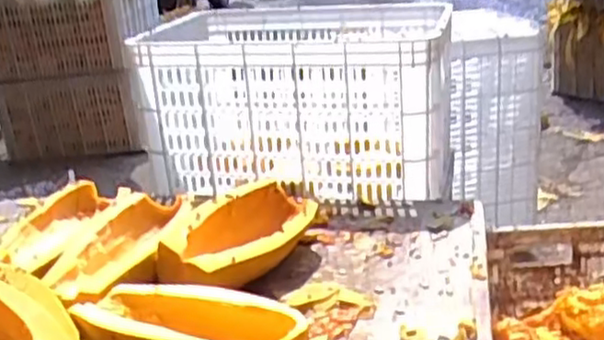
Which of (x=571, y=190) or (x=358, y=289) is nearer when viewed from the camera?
(x=358, y=289)

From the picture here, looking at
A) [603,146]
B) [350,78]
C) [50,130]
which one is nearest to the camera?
[350,78]

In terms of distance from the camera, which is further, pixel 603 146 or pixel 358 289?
pixel 603 146

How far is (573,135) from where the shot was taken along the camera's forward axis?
2391 millimetres

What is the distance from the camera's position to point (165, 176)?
1258 mm

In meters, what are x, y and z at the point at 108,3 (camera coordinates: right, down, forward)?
(-0.650, -0.558, 2.365)

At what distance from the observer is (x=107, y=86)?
2468mm

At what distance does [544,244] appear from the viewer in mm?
1132

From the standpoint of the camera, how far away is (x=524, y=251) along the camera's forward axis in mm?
1135

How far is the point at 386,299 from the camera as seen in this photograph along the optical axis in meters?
0.771

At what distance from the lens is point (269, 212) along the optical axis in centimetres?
91.7

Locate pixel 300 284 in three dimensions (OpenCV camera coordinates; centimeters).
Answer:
(-0.2, 13.1, 81.0)

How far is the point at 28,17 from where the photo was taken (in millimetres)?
2349

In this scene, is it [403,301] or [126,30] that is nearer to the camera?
[403,301]

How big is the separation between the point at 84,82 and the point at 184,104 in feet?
4.676

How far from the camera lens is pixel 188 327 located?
693 millimetres

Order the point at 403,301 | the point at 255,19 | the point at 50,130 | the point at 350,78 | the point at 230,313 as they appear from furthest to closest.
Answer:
the point at 50,130
the point at 255,19
the point at 350,78
the point at 403,301
the point at 230,313

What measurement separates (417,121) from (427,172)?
89 mm

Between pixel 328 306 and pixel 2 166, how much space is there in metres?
2.151

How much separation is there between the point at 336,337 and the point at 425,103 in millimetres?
485

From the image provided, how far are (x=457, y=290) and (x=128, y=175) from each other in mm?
1726

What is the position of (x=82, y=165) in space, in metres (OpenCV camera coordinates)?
(-0.774, -0.016, 2.488)

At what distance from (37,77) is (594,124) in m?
1.933
